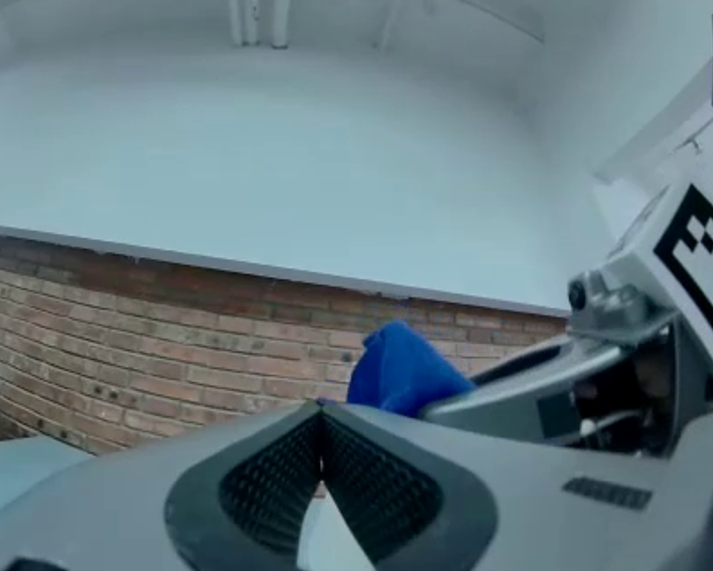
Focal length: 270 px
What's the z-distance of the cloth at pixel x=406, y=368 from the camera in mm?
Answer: It's 149mm away.
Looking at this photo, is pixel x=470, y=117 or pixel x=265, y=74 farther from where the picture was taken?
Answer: Pixel x=470, y=117 is deeper.
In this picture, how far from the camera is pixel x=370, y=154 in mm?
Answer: Depth: 1055mm.
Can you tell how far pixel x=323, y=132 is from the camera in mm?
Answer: That's 1034mm.
